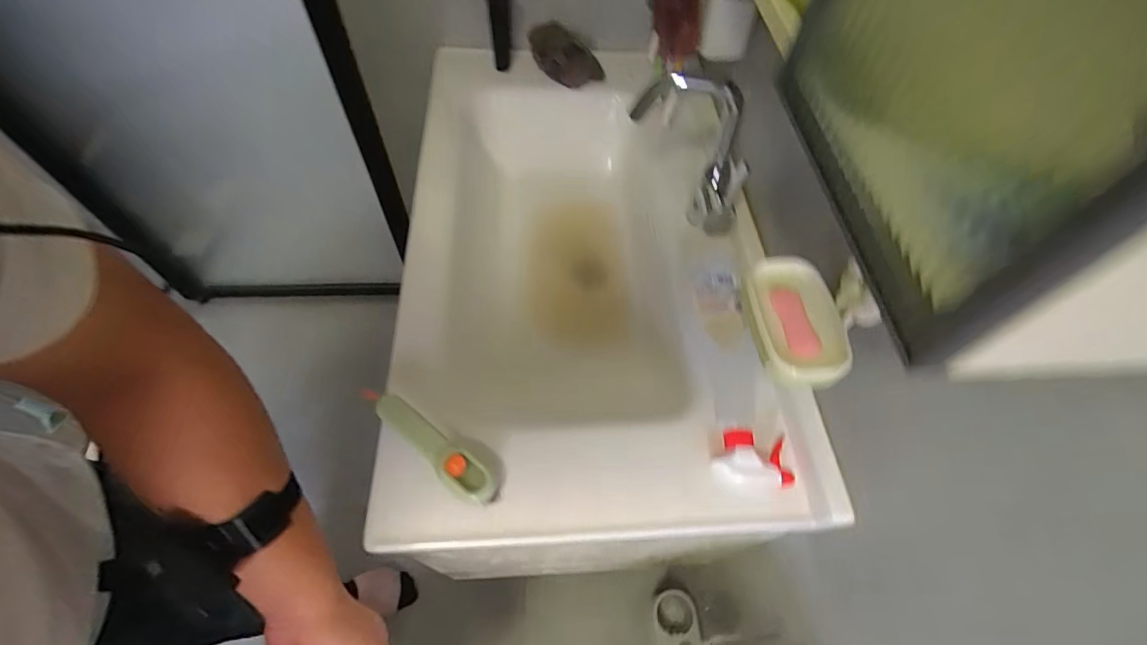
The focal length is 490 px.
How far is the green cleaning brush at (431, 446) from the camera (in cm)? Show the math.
Edges: (379, 393), (493, 501)
True size across the line of sight ≈ 17.0 cm
Size in the image = √((493 - 379)² + (501 - 393)²) = 157 px
Depth = focal length · true size / size in the image = 490 · 17.0 / 157 = 53.1 cm
